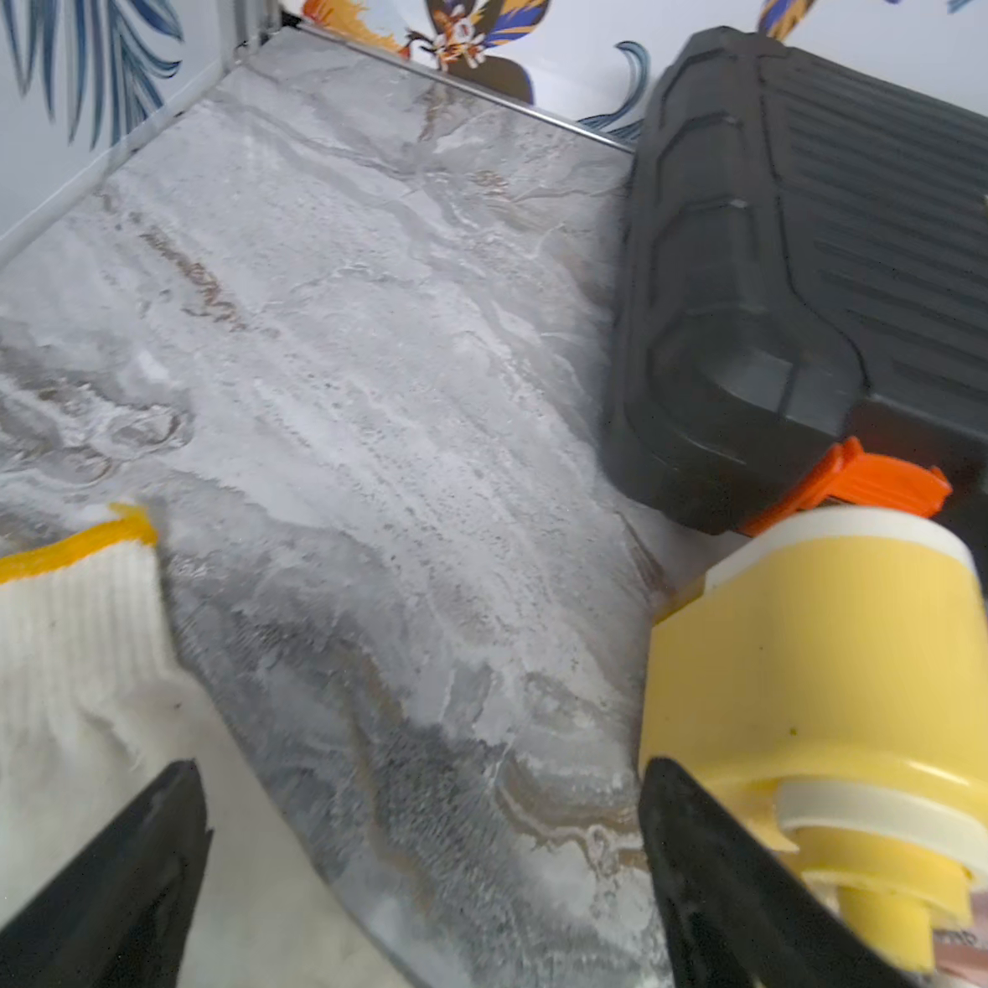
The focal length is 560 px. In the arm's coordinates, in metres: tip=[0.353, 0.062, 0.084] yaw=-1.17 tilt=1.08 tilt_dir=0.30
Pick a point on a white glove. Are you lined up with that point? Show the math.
White glove: pixel (9, 695)
Where the gripper would land, going straight down: (375, 831)
Gap right in the picture ≈ -0.097 m
Gap up in the picture ≈ 0.027 m
Picture right, in the arm's axes = (cos(yaw), sin(yaw)) = (cos(-1.17), sin(-1.17)) = (0.390, -0.921)
Picture up, in the arm's axes = (-sin(yaw), cos(yaw)) = (0.921, 0.390)
Move = gap right · picture right + gap up · picture up = -0.097 · (0.390, -0.921) + 0.027 · (0.921, 0.390) = (-0.013, 0.100) m
Goal = tip + move = (0.353, 0.062) + (-0.013, 0.100) = (0.340, 0.162) m
Length of the move = √((-0.013)² + 0.100²) = 0.101 m
Lined up (within 0.02 m)? 0.101 ≥ 0.02, so no
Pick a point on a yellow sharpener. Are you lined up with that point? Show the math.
Yellow sharpener: pixel (825, 680)
Where the gripper would land, going straight down: (375, 831)
Gap right in the picture ≈ 0.086 m
Gap up in the picture ≈ 0.022 m
Picture right, in the arm's axes = (cos(yaw), sin(yaw)) = (cos(-1.17), sin(-1.17)) = (0.390, -0.921)
Picture up, in the arm's axes = (-sin(yaw), cos(yaw)) = (0.921, 0.390)
Move = gap right · picture right + gap up · picture up = 0.086 · (0.390, -0.921) + 0.022 · (0.921, 0.390) = (0.054, -0.071) m
Goal = tip + move = (0.353, 0.062) + (0.054, -0.071) = (0.407, -0.009) m
Length of the move = √(0.054² + (-0.071)²) = 0.089 m
Lined up (within 0.02 m)? 0.089 ≥ 0.02, so no
